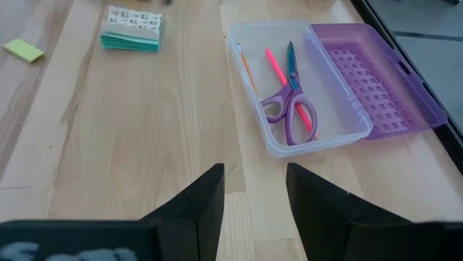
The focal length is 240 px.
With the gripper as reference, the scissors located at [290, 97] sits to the right.
